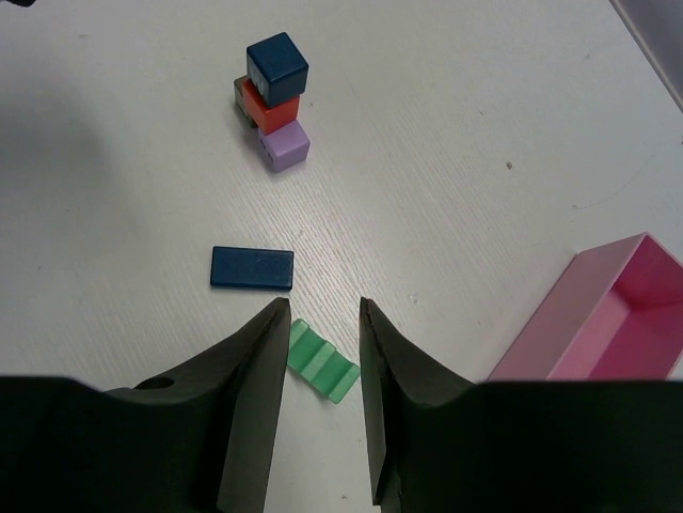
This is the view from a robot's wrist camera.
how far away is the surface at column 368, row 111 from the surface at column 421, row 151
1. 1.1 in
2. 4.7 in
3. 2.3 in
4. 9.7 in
3
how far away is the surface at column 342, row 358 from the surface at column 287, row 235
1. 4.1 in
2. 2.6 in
1
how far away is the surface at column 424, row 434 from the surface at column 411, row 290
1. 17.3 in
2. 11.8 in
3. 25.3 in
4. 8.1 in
2
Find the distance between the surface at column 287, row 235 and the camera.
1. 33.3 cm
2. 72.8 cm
1
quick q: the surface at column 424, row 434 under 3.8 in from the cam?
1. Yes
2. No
1
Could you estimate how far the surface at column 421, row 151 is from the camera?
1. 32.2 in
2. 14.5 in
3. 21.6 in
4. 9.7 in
2
